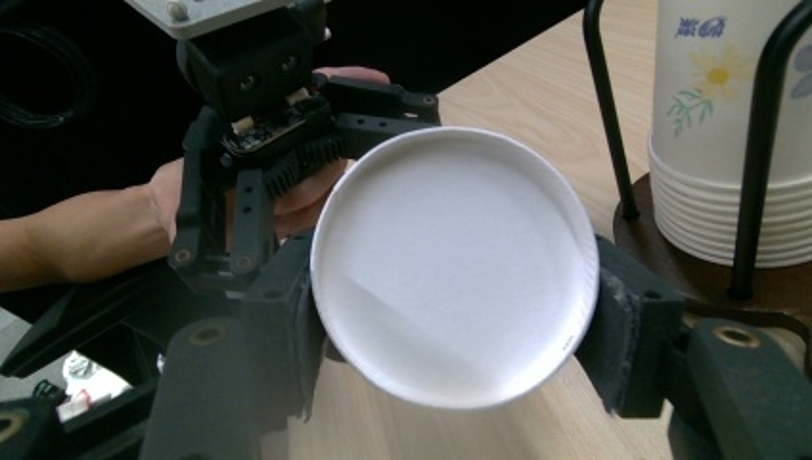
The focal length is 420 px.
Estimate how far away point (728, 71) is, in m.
0.132
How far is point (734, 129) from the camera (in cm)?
14.1
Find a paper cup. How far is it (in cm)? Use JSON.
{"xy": [451, 275], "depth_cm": 7.9}
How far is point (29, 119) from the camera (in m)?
0.537
